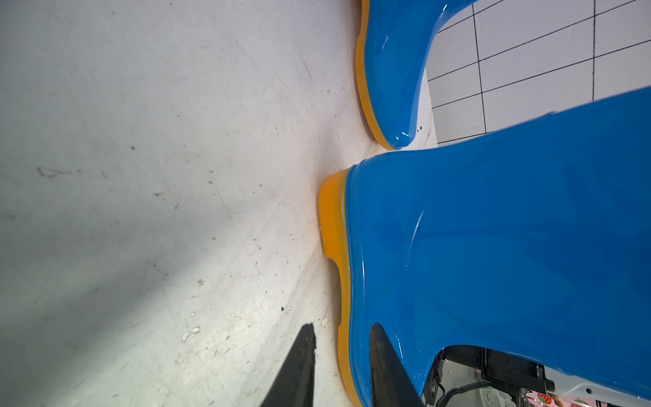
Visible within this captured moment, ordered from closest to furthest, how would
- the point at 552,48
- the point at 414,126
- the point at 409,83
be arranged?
1. the point at 409,83
2. the point at 414,126
3. the point at 552,48

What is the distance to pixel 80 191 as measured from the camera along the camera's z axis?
8.6 cm

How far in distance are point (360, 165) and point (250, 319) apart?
0.377 feet

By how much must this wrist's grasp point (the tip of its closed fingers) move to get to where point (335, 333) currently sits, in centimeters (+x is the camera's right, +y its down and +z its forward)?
(0.2, 5.6, 10.5)

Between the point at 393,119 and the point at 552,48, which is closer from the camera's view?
the point at 393,119

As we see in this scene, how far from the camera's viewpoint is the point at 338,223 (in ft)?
0.534

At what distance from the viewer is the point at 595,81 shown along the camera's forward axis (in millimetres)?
404

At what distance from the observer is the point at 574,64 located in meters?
0.409

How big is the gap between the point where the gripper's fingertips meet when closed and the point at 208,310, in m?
0.070

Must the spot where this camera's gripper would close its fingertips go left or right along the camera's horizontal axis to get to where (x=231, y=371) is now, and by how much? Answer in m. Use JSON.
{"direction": "left", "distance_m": 0.057}

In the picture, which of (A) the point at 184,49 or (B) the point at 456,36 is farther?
(B) the point at 456,36

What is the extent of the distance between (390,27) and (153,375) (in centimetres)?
30.8

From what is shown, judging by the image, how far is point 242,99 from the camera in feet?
0.464

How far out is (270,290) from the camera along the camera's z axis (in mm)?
150

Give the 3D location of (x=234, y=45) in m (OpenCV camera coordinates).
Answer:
(-0.060, -0.090, 0.138)

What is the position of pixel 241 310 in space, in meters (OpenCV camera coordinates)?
(-0.054, 0.059, 0.134)

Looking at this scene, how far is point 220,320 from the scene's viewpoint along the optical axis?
12.4 cm

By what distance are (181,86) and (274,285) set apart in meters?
0.119

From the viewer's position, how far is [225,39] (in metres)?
0.134

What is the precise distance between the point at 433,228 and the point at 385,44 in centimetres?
19.1

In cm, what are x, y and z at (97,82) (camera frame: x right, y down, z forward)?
(-9.4, -4.5, 9.1)

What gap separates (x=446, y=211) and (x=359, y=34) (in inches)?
8.69

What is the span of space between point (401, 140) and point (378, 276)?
0.517 ft

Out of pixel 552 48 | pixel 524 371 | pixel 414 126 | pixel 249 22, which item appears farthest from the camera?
pixel 552 48

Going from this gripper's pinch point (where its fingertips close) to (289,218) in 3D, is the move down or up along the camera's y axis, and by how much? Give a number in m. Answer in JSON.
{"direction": "up", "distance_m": 0.040}

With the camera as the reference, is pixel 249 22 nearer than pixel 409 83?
Yes

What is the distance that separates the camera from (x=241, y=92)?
0.461 ft
